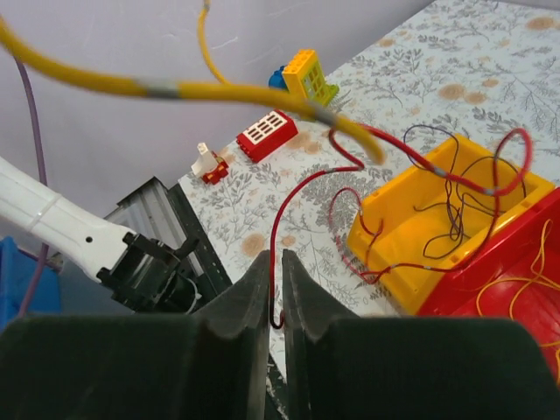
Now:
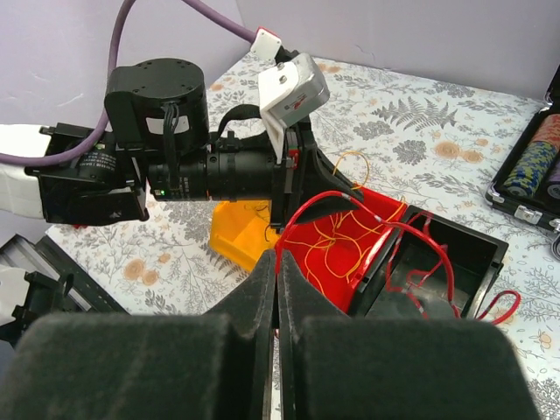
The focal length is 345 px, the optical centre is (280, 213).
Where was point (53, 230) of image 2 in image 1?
[185, 180]
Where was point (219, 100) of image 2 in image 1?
[386, 58]
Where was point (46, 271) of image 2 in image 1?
[171, 223]
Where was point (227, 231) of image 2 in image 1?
[372, 230]
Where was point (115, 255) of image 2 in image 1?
[237, 223]
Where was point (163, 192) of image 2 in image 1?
moved
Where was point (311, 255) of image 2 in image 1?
[488, 295]
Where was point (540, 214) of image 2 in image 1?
out of view
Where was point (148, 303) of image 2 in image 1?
hidden
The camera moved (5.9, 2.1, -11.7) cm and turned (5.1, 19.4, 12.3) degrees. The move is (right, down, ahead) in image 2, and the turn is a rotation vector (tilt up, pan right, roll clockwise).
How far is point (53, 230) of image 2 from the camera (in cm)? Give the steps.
In image 1: (185, 180)
Lens distortion: small
Without the rotation = (185, 180) rotated by (-5.1, -19.4, -12.3) degrees = (39, 246)
Parallax in y = 246 - 230 = 16 px
Pixels from centre = 246 - 213 = 33 px
Depth = (focal length * move down - pixels from centre * move ahead) / parallax = (345 * 2.1 - 33 * (-11.7)) / 16 = (724.5 - (-386.1)) / 16 = 1110.6 / 16 = 69.4 cm
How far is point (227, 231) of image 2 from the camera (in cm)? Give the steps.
In image 1: (372, 230)
Lens distortion: small
Without the rotation = (372, 230) rotated by (-5.1, -19.4, -12.3) degrees = (259, 253)
Parallax in x = 259 - 227 = 32 px
Pixels from centre = 259 - 280 = -21 px
Depth = (focal length * move right - pixels from centre * move ahead) / parallax = (345 * 5.9 - (-21) * (-11.7)) / 32 = (2035.5 - 245.7) / 32 = 1789.8 / 32 = 55.9 cm
